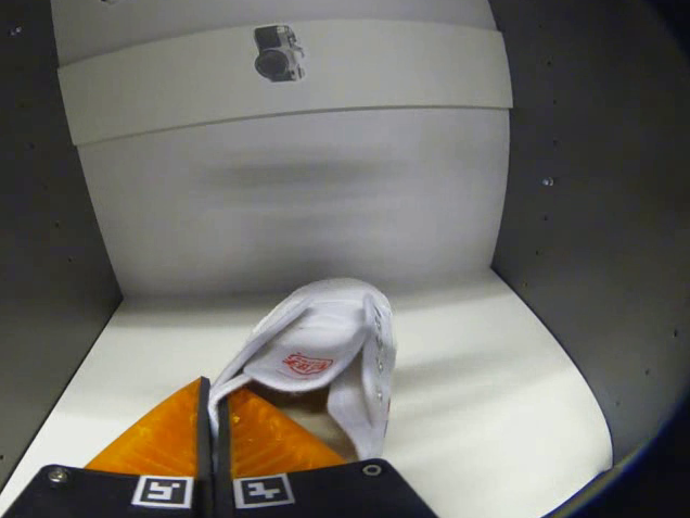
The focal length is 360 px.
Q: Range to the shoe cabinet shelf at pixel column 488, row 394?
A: 19.4 cm.
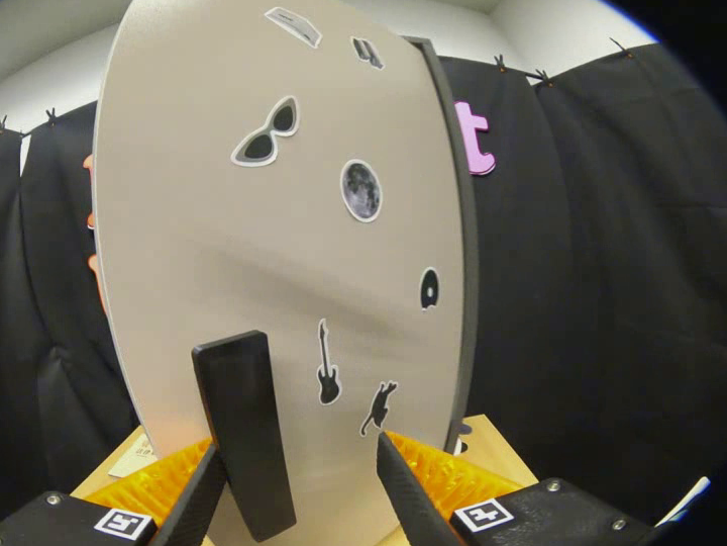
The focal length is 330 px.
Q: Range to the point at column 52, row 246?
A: 72.4 cm.
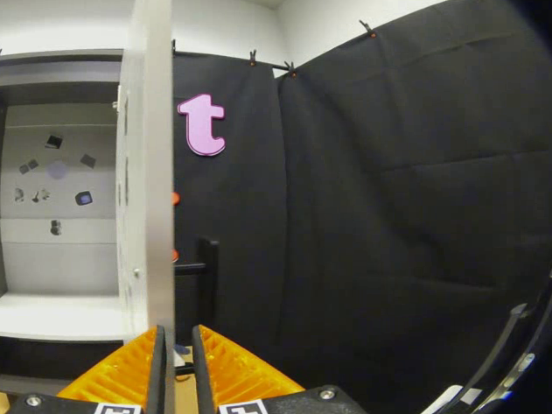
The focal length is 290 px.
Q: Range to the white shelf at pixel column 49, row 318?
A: 41.1 cm.
